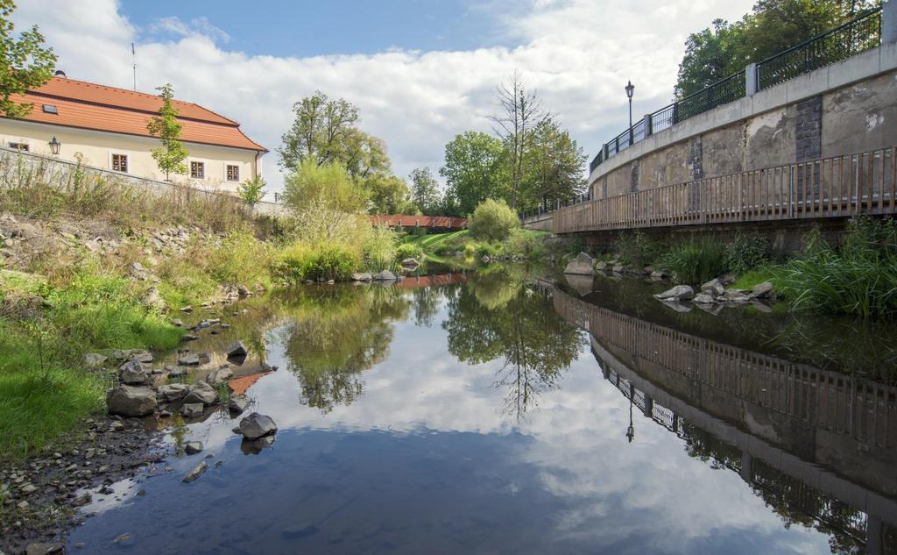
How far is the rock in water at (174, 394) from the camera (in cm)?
564.5
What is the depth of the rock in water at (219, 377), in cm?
633.6
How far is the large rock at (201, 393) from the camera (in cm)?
556.6
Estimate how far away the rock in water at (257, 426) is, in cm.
475.4
